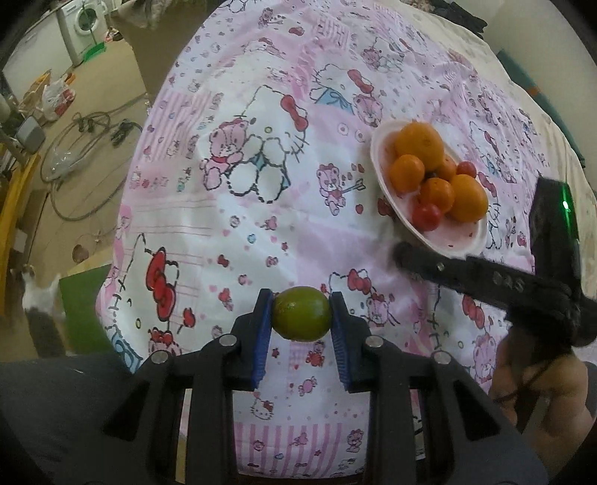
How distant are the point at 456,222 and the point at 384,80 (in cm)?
25.1

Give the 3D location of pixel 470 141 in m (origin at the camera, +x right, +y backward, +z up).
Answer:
(0.313, -0.309, 0.180)

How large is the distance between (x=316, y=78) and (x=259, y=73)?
8.5 cm

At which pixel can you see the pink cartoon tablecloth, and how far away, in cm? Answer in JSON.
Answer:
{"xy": [238, 208], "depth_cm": 17.4}

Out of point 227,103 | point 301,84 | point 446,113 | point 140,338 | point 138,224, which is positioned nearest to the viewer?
point 140,338

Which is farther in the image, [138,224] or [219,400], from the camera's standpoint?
[138,224]

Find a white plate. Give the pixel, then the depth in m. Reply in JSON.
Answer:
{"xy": [463, 238], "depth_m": 0.232}

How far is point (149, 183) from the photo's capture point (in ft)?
0.659

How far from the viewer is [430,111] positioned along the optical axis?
293 mm

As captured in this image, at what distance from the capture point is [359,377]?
64 mm

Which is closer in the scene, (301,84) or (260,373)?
(260,373)

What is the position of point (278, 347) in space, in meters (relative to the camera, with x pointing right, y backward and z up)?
(-0.015, -0.150, -0.076)

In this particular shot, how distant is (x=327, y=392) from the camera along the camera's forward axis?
151mm

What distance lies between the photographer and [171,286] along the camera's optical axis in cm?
15.3

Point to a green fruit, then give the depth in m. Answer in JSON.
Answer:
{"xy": [300, 313], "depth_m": 0.106}

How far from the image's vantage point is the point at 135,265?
0.572 feet

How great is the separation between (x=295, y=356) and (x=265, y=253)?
7.9cm

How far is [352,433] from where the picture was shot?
136mm

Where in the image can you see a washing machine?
[80,29]

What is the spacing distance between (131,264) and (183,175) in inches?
3.94

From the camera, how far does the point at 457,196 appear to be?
22.1cm
